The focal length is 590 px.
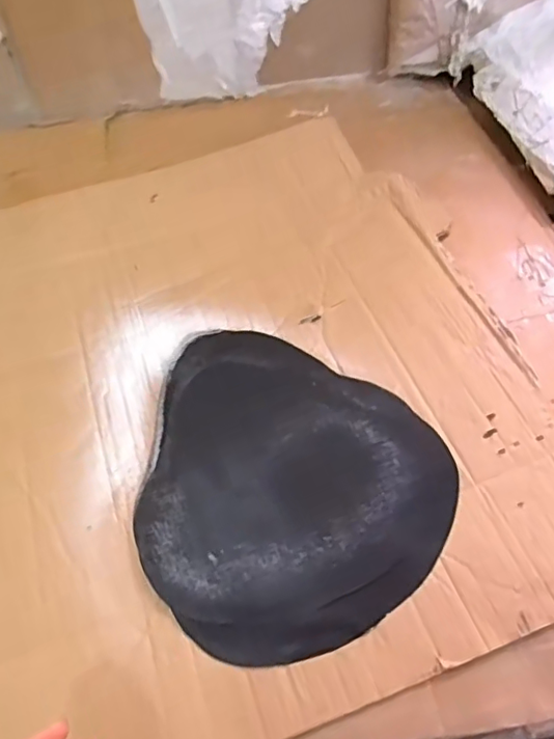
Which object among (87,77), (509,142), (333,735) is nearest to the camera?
(333,735)

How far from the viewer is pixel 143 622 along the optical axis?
60.1 cm

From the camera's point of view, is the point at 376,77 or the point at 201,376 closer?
the point at 201,376

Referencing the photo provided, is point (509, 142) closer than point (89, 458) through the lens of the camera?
No

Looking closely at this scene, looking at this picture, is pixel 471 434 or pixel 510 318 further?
pixel 510 318

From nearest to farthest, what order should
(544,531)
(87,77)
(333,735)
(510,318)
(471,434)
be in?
(333,735) < (544,531) < (471,434) < (510,318) < (87,77)

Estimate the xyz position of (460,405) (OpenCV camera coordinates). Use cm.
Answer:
(22.1, 4.3, 71.2)

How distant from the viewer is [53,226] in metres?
0.94

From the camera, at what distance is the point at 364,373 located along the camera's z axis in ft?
2.50

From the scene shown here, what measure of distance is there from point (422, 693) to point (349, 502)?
194mm

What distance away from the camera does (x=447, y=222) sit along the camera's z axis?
0.94 meters

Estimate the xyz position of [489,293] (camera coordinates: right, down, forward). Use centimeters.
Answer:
(29.4, -10.6, 81.7)

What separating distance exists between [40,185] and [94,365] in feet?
1.54

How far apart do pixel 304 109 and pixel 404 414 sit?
0.77m

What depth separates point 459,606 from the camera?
59.3cm

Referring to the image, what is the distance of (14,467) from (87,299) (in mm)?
276

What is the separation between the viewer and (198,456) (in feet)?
2.30

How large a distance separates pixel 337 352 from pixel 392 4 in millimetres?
785

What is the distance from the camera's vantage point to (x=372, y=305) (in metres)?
0.83

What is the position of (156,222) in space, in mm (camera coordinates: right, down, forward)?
(-194, -236, 949)

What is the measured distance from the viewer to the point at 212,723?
1.799 feet

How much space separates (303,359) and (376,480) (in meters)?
0.19

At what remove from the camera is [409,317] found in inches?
31.47
